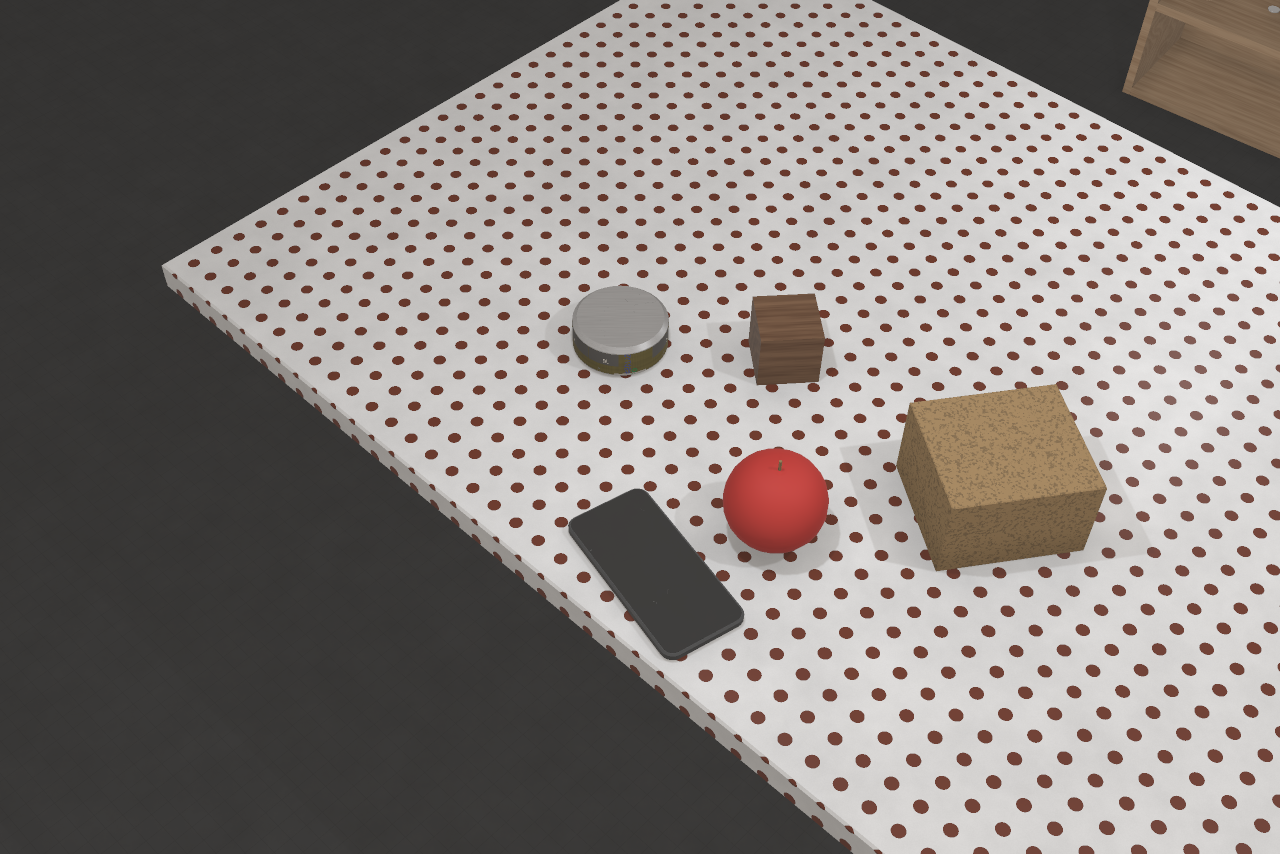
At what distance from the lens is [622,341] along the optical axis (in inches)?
52.21

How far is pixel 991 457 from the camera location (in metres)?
1.186

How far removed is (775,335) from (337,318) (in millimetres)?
398

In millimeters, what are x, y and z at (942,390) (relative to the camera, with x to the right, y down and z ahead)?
(264, -32, 1341)

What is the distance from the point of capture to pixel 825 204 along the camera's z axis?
1.502m

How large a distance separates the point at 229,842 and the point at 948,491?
1.115m

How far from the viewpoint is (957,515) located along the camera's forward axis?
115.9cm

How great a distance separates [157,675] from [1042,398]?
129.2 centimetres

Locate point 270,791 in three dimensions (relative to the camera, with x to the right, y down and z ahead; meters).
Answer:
(-0.460, 0.454, 1.914)

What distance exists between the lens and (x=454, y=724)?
6.498 ft

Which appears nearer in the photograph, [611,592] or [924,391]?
[611,592]

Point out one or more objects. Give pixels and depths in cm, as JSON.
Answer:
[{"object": "can", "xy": [620, 330], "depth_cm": 133.5}, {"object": "cube", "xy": [786, 339], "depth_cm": 130.3}]

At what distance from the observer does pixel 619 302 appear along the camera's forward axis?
135.8cm

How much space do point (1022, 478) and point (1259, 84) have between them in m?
2.040

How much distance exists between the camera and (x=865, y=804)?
3.539ft

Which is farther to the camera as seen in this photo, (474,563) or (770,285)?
(474,563)

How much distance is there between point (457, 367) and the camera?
1.351m
